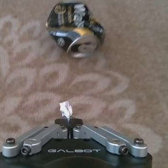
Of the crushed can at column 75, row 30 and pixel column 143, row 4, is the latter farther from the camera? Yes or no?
Yes

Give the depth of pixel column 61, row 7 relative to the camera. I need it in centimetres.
31.1 centimetres

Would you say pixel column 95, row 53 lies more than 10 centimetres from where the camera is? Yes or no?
Yes

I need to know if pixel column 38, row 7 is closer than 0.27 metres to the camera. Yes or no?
No

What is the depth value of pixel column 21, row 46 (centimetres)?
29.7 centimetres

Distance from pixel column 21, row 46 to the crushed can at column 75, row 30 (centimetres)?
9.3 centimetres

